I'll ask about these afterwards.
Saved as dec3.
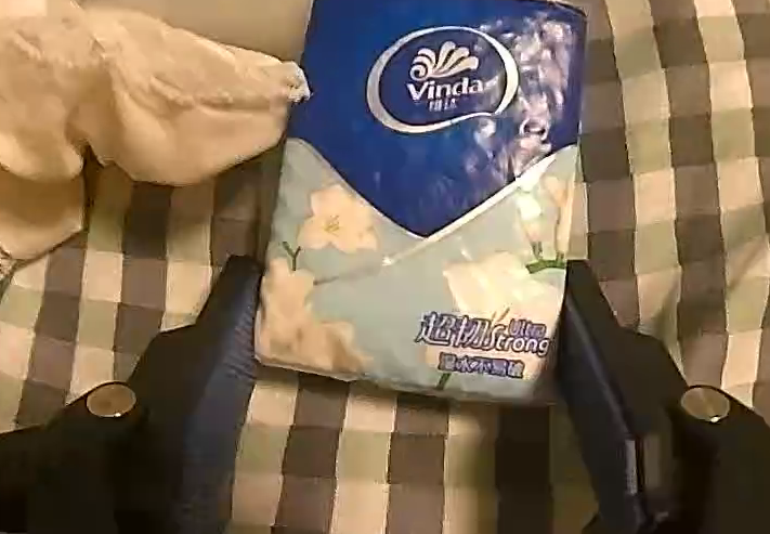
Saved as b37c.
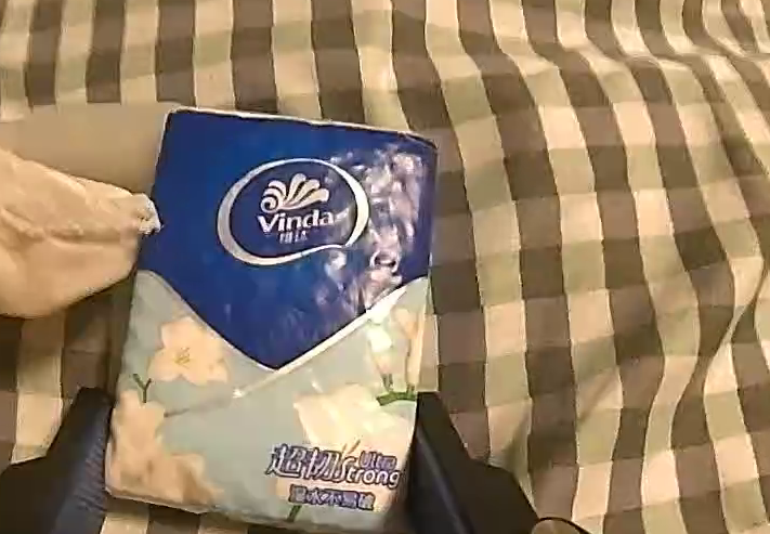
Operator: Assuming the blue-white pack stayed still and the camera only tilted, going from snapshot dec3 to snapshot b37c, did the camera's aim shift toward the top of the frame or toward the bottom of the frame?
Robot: toward the top of the frame
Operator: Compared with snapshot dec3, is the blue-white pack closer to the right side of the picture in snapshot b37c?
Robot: no
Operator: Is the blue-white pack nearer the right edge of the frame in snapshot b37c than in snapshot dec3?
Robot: no
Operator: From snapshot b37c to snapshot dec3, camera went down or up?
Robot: down
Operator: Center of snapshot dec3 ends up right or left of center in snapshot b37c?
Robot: left
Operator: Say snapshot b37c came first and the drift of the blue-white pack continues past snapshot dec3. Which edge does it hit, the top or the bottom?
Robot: the top
